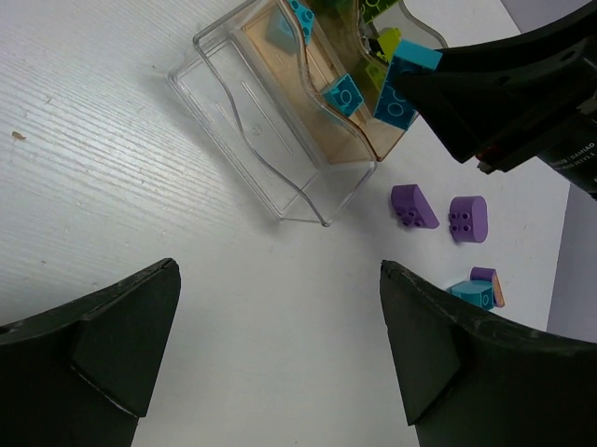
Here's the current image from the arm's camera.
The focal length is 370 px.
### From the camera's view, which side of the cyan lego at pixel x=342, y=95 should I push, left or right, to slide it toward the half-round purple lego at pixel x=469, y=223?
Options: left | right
left

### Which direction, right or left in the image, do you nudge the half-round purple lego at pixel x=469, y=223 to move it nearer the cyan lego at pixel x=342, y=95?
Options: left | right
left

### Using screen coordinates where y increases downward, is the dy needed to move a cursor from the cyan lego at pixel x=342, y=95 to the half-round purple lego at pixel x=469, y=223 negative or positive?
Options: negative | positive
positive

